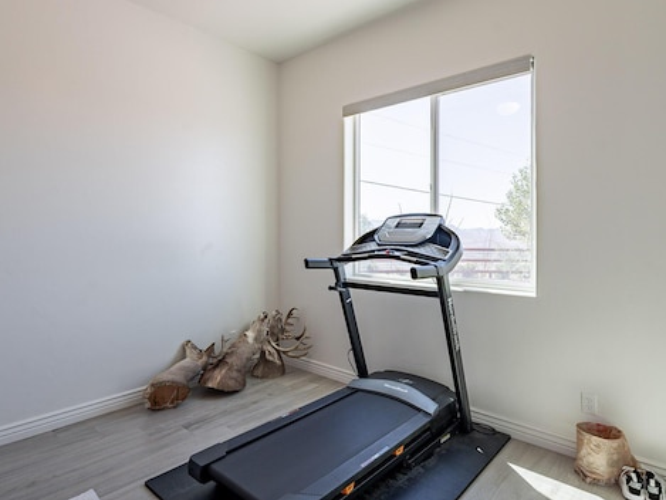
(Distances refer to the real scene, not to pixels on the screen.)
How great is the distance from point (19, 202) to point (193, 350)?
1.65m

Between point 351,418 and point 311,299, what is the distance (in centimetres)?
156

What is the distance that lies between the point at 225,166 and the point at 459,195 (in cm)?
199

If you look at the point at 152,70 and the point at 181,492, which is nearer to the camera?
the point at 181,492

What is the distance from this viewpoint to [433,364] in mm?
3016

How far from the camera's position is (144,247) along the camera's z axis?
3.09 metres

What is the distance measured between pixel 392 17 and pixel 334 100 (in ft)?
2.55

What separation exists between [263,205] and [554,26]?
263 centimetres

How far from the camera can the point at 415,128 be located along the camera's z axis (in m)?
3.24

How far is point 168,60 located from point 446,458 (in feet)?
11.1

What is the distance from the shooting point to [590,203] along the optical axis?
94.5 inches

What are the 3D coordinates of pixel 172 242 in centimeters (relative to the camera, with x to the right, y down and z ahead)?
(-130, -7, 327)

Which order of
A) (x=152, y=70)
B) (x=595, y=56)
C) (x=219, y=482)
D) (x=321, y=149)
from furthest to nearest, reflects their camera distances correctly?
1. (x=321, y=149)
2. (x=152, y=70)
3. (x=595, y=56)
4. (x=219, y=482)

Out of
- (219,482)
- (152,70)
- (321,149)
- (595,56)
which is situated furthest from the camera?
(321,149)

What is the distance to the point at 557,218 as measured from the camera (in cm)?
251

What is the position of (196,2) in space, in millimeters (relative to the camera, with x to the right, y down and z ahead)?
(-1009, -1828, 2937)

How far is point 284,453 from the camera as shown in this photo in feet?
6.71

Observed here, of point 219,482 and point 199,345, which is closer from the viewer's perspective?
point 219,482

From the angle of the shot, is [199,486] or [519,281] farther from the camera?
[519,281]

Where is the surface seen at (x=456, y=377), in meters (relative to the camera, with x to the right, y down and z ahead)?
(0.72, 0.75, 2.55)

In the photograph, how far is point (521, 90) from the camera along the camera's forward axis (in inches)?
106

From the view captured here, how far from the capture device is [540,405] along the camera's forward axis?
260 centimetres

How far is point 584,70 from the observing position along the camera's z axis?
2.39 meters
